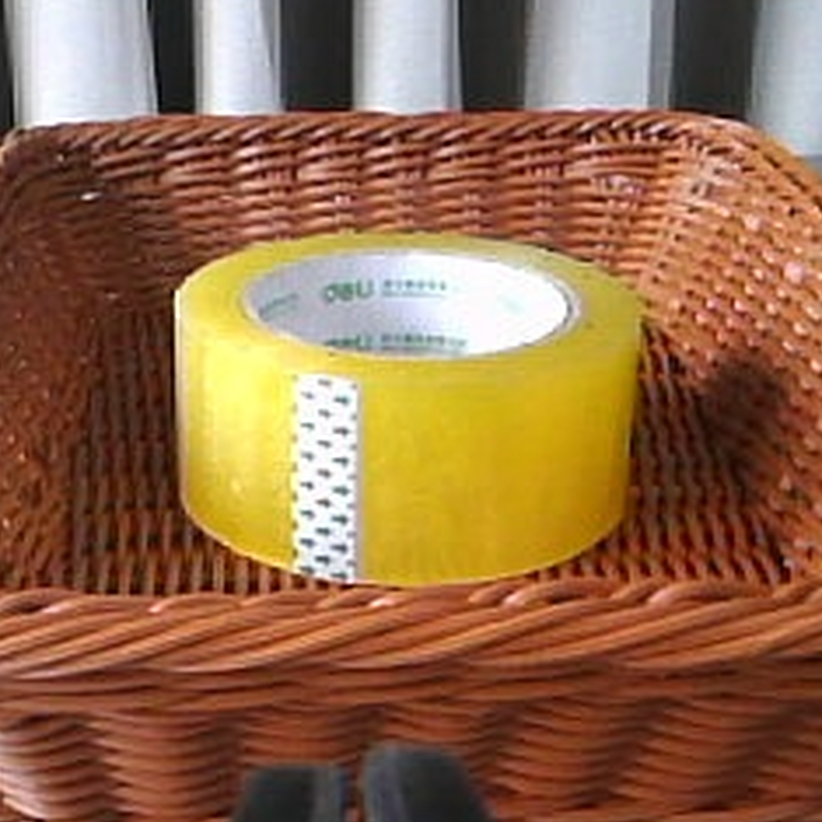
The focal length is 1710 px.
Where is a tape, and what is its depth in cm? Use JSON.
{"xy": [407, 414], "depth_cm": 36.6}
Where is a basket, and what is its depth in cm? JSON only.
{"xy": [456, 673], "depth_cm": 26.0}
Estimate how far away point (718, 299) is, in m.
0.506
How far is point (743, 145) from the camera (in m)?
0.533
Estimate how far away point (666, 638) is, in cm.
26.0
